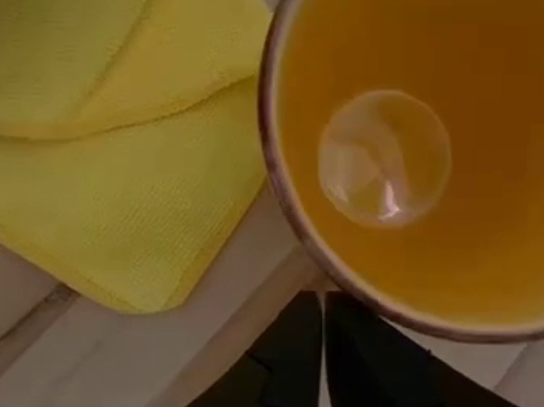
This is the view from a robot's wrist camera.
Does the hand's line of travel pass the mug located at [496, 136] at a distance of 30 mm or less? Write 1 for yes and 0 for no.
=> 0
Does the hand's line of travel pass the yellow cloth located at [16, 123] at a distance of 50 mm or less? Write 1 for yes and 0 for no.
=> 0
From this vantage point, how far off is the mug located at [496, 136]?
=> 123 mm
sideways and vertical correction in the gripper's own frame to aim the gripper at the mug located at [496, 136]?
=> right: 42 mm / up: 36 mm
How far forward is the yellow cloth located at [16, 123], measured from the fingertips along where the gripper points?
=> 70 mm
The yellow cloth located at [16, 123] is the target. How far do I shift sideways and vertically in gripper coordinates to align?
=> left: 98 mm / up: 34 mm
